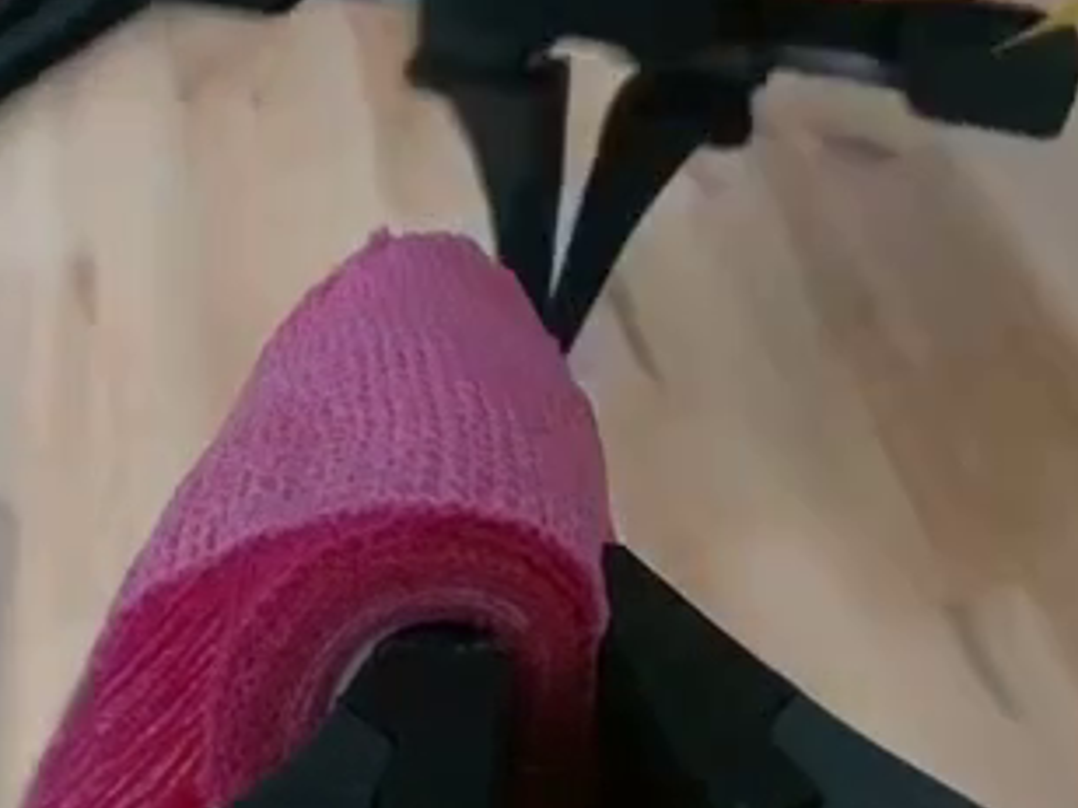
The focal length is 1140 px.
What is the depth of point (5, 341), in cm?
50.7
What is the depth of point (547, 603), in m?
0.09
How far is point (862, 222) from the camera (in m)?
0.32
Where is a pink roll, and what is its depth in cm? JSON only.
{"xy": [386, 505], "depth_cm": 8.5}
